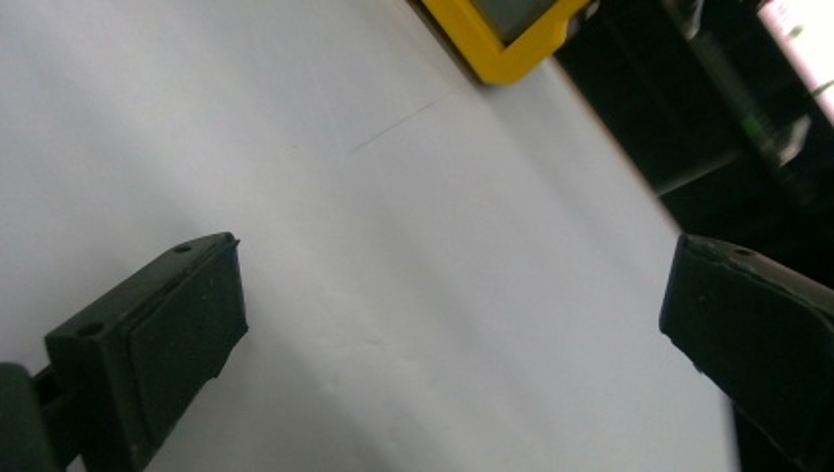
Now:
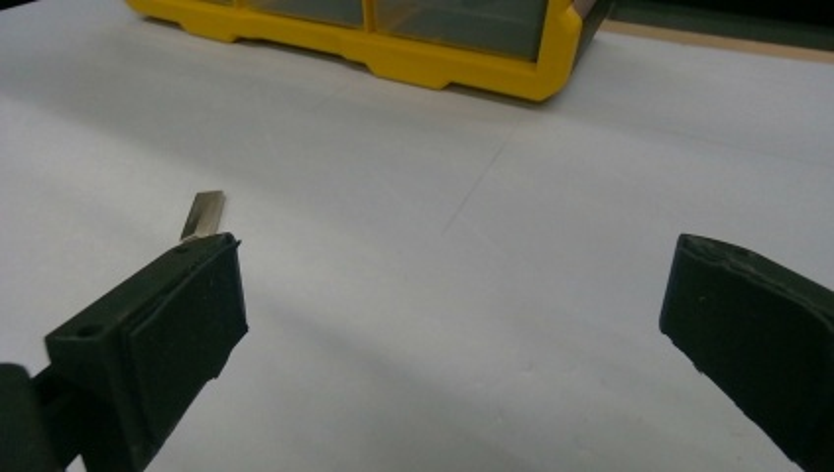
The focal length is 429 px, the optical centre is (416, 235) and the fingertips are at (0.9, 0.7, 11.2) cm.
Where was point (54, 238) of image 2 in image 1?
out of view
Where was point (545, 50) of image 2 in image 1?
[523, 42]
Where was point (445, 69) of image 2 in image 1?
out of view
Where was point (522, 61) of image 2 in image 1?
[495, 36]
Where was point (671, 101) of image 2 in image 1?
[563, 156]
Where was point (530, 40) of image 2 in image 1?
[510, 22]
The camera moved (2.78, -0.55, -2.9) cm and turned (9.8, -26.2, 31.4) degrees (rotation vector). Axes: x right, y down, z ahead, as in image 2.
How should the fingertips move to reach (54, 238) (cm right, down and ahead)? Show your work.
Same point in image 1: out of view, so can't triangulate
Depth: about 18.6 cm
Right of the camera: about -15.9 cm
Down from the camera: about 0.1 cm
From the fingertips = (right, down, depth) - fingertips = (-15.9, 0.1, 18.6) - (0.9, 0.7, 11.2) = (-16.8, -0.6, 7.4) cm
Is that point where the fingertips would close? no
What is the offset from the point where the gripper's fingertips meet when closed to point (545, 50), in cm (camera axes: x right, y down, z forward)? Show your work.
Same point in image 1: (523, 42)
Lens distortion: small
Corrected for the turn = (523, 42) rotated by (-9.8, 26.2, -31.4) degrees = (623, 12)
Disparity in x = 623 - 545 = 78 px
Pixels from centre = 623 - 416 = 207 px
Depth = (focal length * move right - pixels from centre * move ahead) / disparity = (429 * 2.78 - 207 * (-2.9)) / 78 = (1192.62 - (-600.3)) / 78 = 1792.92 / 78 = 23.0 cm
Right of the camera: about 7.0 cm
Down from the camera: about -10.0 cm
From the fingertips = (right, down, depth) - fingertips = (7.0, -10.0, 23.0) - (0.9, 0.7, 11.2) = (6.1, -10.7, 11.8) cm
Is that point where the fingertips would close? no
